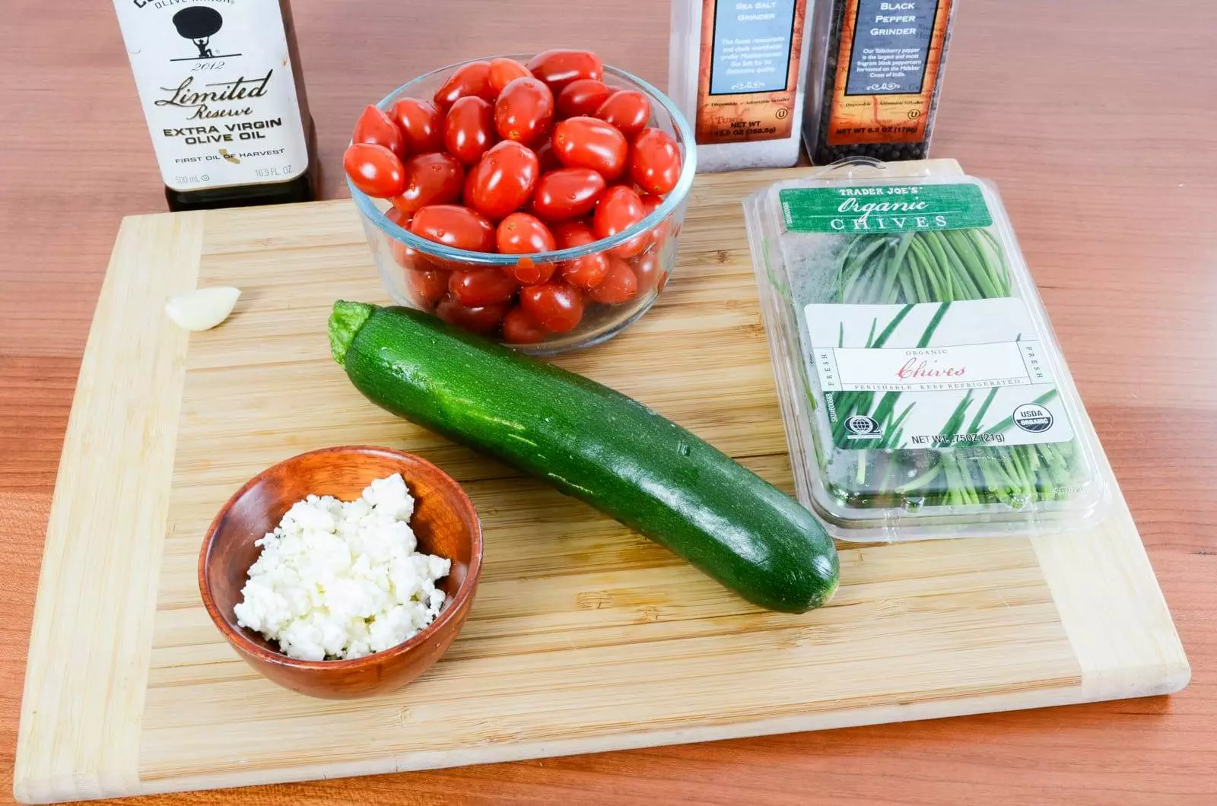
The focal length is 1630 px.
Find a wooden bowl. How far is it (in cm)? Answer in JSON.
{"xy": [342, 482], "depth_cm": 60.5}
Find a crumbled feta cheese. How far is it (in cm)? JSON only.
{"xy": [344, 576], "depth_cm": 57.1}
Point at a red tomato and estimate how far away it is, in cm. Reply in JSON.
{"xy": [454, 228], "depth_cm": 64.2}
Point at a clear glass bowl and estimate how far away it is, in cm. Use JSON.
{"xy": [595, 315], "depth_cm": 69.1}
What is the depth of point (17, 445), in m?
0.689
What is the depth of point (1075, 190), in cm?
82.5
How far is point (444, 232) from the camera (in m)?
0.643
